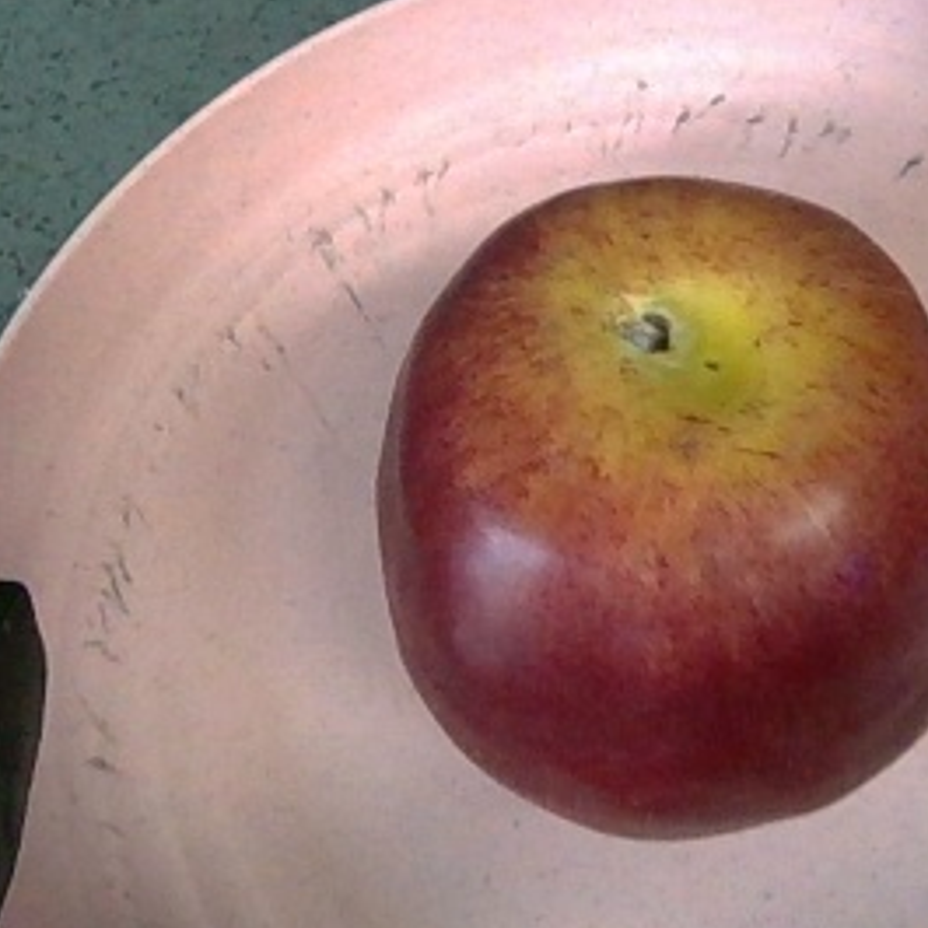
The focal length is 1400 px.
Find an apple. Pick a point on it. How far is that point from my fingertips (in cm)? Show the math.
Where the fingertips would meet: pixel (585, 645), depth ≈ 10.2 cm
Apple: pixel (681, 495), depth ≈ 14.4 cm
Ahead = object depth - fingertip depth = 14.4 - 10.2 = 4.2 cm
Right of the fingertips ≈ 1.4 cm
Down from the fingertips ≈ -0.6 cm
Total distance = √(ahead² + right² + down²) = √(4.2² + 1.4² + (-0.6)²) = 4.5 cm
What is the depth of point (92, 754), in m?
0.21
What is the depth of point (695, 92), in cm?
25.3
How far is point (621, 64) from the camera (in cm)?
25.5
